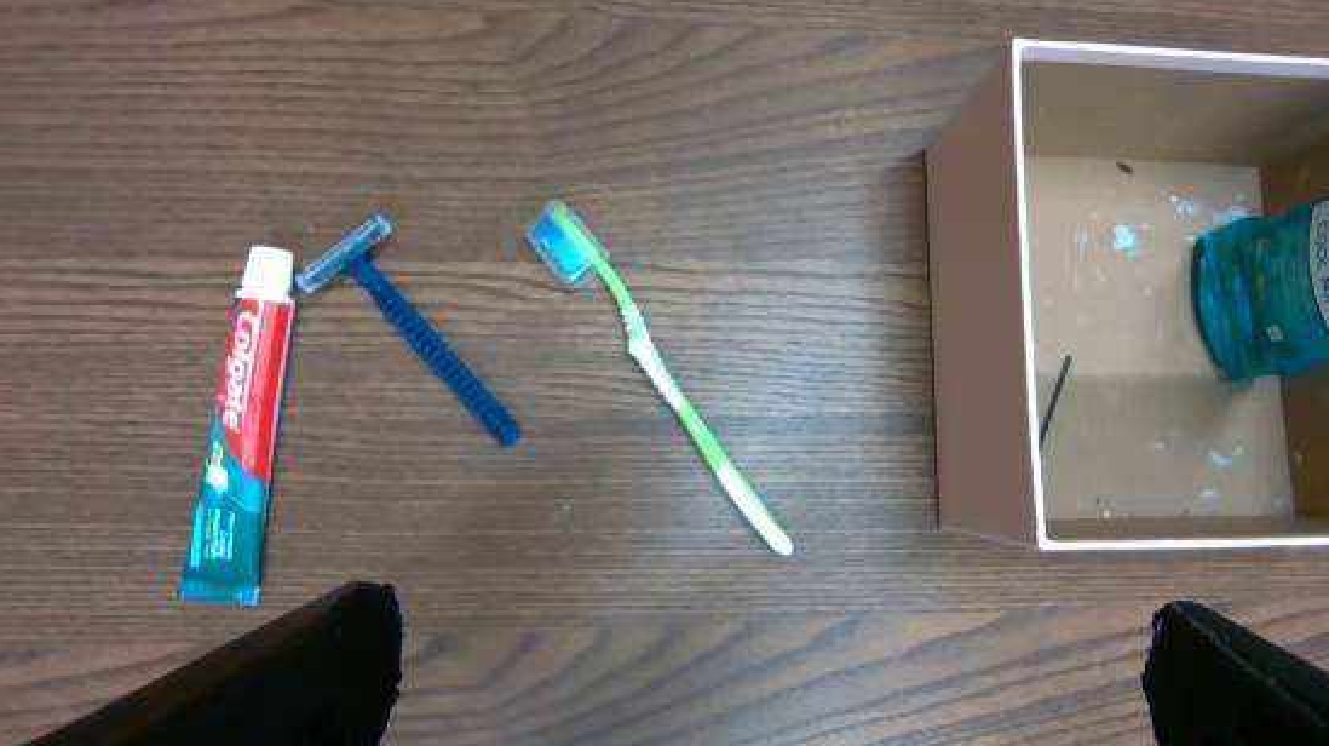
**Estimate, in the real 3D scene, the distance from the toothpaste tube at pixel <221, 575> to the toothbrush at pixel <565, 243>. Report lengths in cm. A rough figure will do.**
19

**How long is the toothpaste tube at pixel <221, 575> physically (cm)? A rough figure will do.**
15

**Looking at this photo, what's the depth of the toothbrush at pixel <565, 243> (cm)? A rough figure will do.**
35

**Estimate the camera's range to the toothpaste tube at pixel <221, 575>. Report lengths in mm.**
313

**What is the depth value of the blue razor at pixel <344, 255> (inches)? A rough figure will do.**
13

